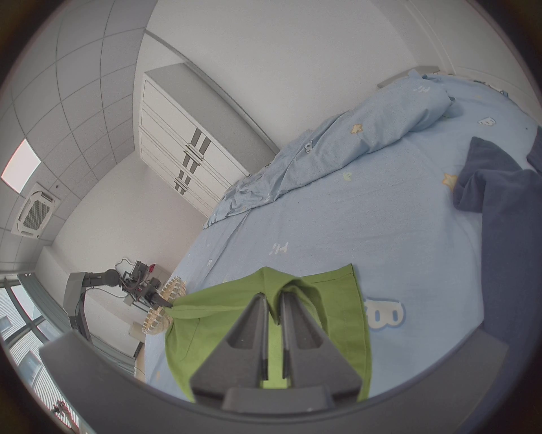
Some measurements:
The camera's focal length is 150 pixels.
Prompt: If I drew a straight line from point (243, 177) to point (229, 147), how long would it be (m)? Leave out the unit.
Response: 0.31

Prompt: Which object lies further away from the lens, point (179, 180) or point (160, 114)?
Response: point (179, 180)

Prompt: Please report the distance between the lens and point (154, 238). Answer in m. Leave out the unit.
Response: 2.70

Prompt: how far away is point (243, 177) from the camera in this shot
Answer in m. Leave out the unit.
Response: 1.38

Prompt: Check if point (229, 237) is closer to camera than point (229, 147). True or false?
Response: True.

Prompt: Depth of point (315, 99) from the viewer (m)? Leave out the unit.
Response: 1.01

